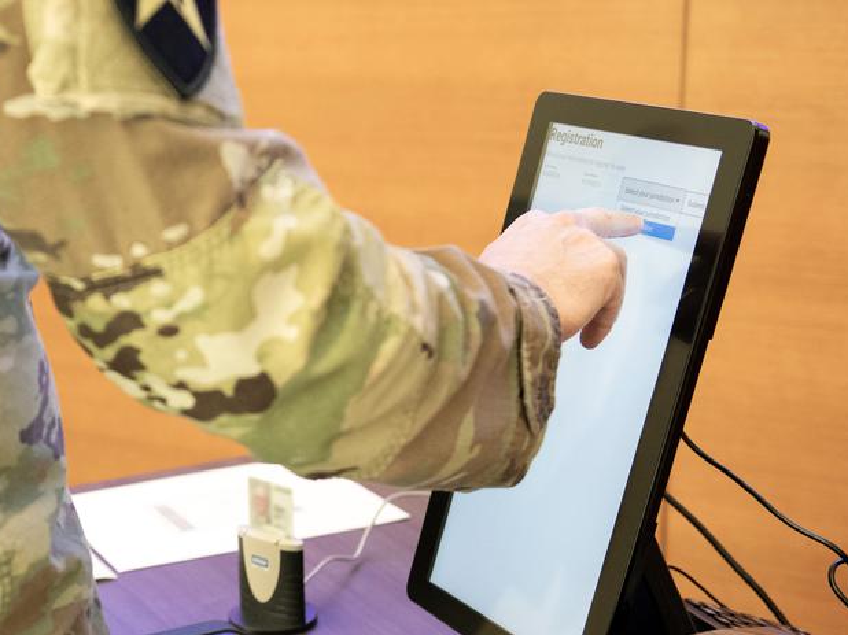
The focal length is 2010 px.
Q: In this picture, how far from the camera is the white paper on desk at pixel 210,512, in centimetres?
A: 163.4
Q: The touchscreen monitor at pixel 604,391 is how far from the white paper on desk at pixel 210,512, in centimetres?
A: 52.9
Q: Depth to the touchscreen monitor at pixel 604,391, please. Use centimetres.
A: 118.9
